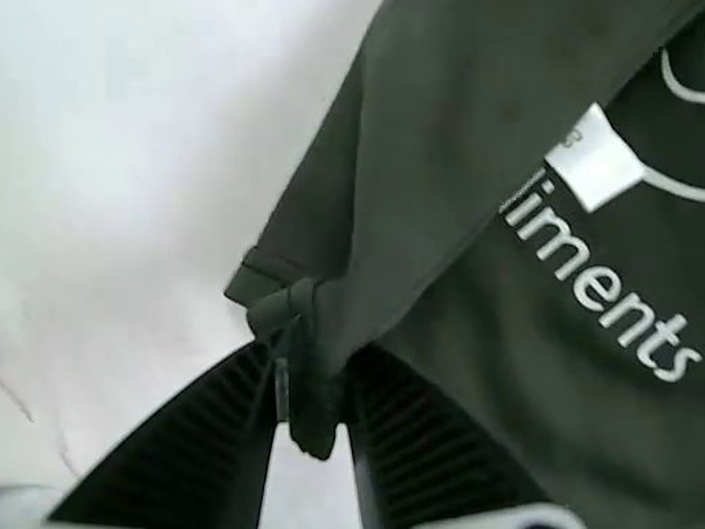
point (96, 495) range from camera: 0.084 m
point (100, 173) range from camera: 0.230 m
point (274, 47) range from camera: 0.210 m
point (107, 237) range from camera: 0.232 m
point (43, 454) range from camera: 0.236 m
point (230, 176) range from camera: 0.221 m
